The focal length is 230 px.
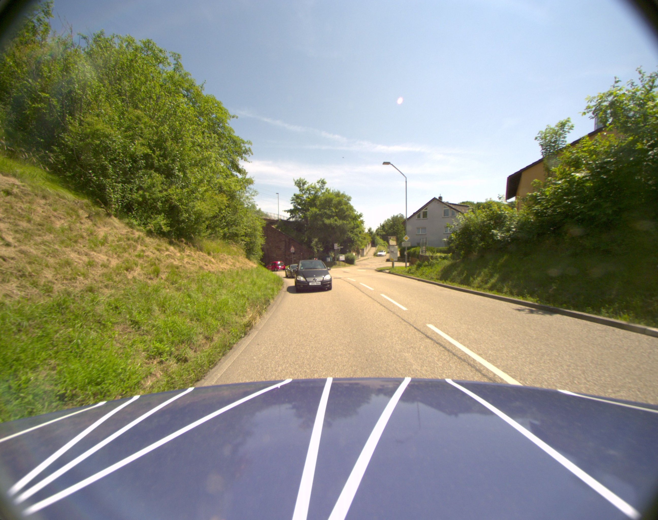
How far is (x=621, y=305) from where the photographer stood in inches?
213

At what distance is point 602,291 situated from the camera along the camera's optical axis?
6047 mm

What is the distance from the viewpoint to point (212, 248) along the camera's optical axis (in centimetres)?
1017

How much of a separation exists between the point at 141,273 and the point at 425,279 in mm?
12986

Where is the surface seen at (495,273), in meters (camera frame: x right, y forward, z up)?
(7.16, 10.04, -0.46)

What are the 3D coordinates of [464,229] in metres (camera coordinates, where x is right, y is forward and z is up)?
(7.75, 13.35, 1.91)

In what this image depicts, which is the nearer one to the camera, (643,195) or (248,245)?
(643,195)

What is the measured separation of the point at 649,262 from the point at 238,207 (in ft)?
56.5

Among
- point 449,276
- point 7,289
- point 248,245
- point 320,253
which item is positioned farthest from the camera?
point 320,253

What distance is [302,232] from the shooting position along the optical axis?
146ft

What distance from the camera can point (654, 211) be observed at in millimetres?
6697

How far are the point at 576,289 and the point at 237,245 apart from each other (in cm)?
1448

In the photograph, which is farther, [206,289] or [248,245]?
[248,245]

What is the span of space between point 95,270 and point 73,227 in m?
1.84

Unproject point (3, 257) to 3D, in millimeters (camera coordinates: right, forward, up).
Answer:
(-4570, 3227, 66)

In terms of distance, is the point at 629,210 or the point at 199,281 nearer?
the point at 199,281

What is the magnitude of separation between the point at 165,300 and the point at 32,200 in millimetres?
3460

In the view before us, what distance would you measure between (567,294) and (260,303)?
9.28 m

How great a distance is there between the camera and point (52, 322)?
8.96 feet

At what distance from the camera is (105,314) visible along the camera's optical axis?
10.9 feet

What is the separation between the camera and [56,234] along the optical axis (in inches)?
178

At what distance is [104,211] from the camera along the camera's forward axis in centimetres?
615

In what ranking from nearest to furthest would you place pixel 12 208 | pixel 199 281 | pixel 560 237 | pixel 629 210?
1. pixel 12 208
2. pixel 199 281
3. pixel 629 210
4. pixel 560 237
